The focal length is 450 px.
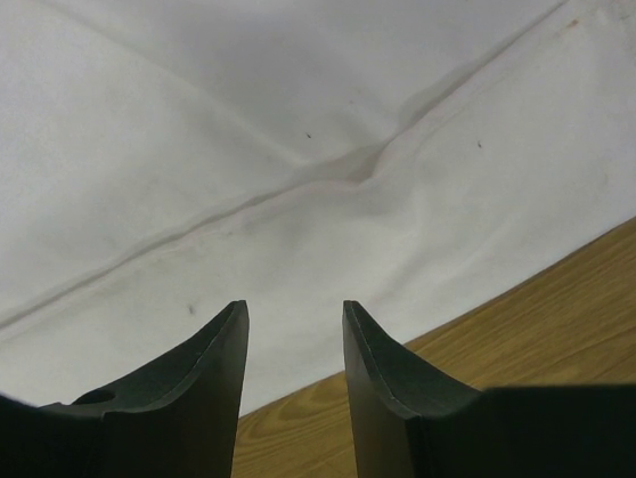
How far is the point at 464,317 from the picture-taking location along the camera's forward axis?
218 millimetres

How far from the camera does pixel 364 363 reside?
0.09m

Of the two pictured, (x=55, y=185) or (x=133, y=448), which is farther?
(x=55, y=185)

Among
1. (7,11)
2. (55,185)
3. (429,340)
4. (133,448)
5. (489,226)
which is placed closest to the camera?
(133,448)

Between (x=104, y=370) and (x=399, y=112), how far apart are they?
17.6 cm

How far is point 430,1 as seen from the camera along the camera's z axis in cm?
15.7

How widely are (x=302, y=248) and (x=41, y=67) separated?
0.12 meters

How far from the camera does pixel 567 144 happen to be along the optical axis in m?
0.18

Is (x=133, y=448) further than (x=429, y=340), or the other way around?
(x=429, y=340)

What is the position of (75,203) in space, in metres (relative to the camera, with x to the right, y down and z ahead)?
(-0.095, -0.014, 0.173)

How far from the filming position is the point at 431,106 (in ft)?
0.56

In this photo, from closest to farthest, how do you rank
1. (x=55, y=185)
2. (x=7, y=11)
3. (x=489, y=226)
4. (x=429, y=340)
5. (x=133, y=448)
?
(x=133, y=448) < (x=7, y=11) < (x=55, y=185) < (x=489, y=226) < (x=429, y=340)

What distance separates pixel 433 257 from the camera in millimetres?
199

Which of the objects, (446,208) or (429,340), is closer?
(446,208)

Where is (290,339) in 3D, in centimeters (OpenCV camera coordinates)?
(-1.3, 4.7, 21.0)

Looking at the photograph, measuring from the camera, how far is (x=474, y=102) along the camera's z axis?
17.3 cm

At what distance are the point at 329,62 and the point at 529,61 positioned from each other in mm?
75

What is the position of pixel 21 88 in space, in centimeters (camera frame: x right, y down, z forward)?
(-10.3, -5.2, 15.4)

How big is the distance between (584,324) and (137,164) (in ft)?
0.74

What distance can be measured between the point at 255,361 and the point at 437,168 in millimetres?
121

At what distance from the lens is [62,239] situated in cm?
17.9

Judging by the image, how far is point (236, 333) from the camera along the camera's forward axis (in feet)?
0.42

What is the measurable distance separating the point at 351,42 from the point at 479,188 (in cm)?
7.9
